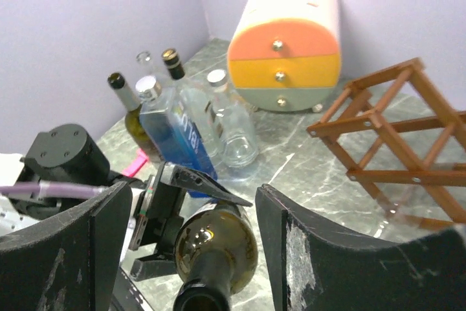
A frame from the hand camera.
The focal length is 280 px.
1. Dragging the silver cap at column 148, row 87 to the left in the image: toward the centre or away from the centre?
away from the centre
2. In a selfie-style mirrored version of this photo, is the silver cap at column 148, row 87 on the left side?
no
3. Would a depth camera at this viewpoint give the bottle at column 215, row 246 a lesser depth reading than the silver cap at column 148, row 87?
yes
